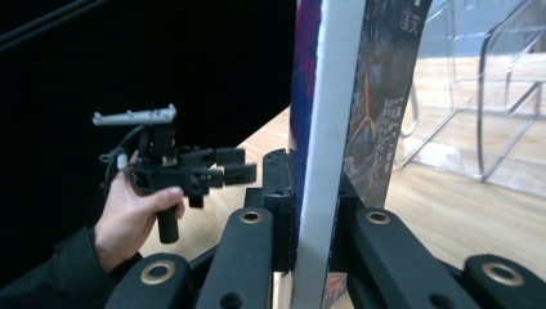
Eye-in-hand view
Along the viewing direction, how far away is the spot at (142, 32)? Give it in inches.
44.7 in
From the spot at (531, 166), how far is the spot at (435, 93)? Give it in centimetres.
18.9 cm
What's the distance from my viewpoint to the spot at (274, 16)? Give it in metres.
1.539 m
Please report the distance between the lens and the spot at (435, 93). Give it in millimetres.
420 mm
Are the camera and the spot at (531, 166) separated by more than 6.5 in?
Yes
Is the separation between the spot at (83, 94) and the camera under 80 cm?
No
